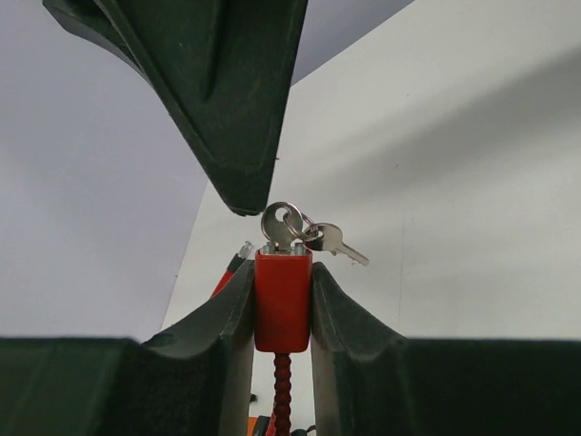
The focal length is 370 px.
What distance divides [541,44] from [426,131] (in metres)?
0.12

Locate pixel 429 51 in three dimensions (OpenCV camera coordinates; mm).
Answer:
(158, -189, 420)

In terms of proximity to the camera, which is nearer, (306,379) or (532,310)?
(532,310)

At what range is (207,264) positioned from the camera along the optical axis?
60.0cm

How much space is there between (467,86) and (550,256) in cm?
19.2

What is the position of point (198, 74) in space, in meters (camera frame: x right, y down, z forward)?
(-0.026, -0.040, 0.103)

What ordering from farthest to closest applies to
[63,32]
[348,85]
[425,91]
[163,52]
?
[63,32] → [348,85] → [425,91] → [163,52]

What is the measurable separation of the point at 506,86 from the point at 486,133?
4.8cm

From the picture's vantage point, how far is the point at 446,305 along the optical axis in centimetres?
27.7

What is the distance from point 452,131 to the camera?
1.130 feet

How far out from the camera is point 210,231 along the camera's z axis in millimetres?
641

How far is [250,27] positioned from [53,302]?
0.56 metres

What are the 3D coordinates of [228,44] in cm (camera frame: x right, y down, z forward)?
(-1.7, -4.9, 10.3)

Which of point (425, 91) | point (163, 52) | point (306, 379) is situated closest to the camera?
point (163, 52)

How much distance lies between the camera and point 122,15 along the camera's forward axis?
0.10m

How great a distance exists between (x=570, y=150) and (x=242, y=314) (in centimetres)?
27.6

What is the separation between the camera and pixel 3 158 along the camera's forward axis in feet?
1.72

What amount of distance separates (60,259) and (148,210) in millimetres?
161

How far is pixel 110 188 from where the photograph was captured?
24.35 inches

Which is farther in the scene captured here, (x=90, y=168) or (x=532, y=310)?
(x=90, y=168)

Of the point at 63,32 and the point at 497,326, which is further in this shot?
the point at 63,32

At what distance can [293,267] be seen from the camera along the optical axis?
111mm

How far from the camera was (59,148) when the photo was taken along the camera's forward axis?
0.58 meters
